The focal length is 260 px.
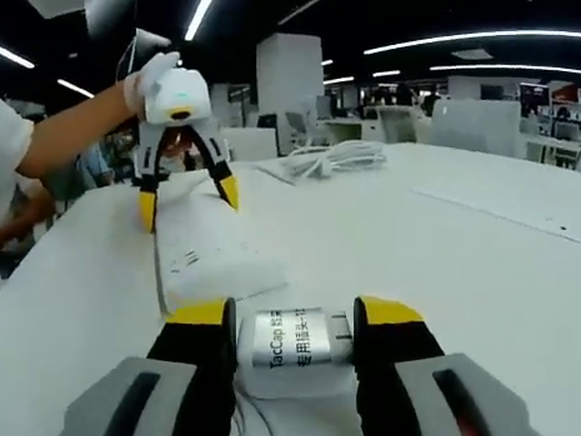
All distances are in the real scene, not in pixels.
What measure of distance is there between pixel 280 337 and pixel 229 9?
4.71m

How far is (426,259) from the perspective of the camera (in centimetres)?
20.9

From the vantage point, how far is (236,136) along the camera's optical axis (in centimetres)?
211.2

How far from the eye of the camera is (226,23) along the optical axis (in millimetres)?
3632

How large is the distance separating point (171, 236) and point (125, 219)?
0.19 metres

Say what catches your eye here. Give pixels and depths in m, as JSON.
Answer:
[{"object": "charger", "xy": [294, 339], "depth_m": 0.094}]

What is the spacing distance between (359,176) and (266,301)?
37.6cm

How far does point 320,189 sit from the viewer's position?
1.415 feet

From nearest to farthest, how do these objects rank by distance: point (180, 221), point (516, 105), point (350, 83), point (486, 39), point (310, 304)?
point (310, 304)
point (180, 221)
point (516, 105)
point (486, 39)
point (350, 83)

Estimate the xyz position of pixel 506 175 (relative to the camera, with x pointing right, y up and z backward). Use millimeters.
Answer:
(474, 77, -430)

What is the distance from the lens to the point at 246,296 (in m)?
0.18

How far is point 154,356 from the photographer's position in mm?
69

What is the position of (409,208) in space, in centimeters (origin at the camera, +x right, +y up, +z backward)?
(15.6, 1.0, -32.3)

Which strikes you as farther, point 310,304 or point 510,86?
point 510,86

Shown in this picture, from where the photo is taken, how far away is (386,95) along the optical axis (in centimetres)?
442.2

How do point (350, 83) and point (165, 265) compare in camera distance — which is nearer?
point (165, 265)

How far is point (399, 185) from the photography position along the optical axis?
42.4 centimetres

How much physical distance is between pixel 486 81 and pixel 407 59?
172.8 centimetres
